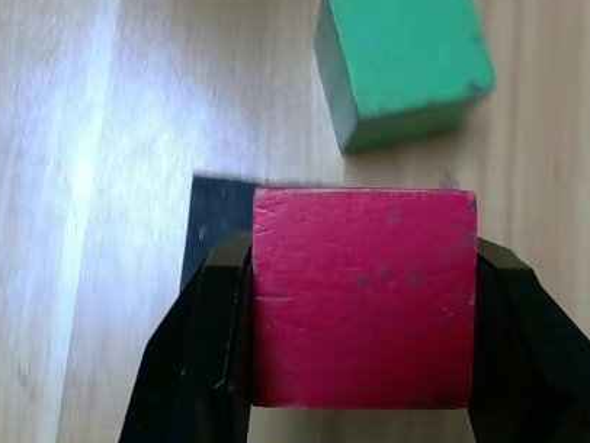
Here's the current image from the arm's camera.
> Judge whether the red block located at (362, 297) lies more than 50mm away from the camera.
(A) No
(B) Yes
(B) Yes
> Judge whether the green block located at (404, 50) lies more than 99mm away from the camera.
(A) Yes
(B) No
(A) Yes
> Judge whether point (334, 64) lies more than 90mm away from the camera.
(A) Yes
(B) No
(A) Yes
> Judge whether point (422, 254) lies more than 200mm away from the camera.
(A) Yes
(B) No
(B) No
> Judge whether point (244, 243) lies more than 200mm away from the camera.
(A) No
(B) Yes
(A) No
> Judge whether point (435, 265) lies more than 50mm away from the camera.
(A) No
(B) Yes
(B) Yes
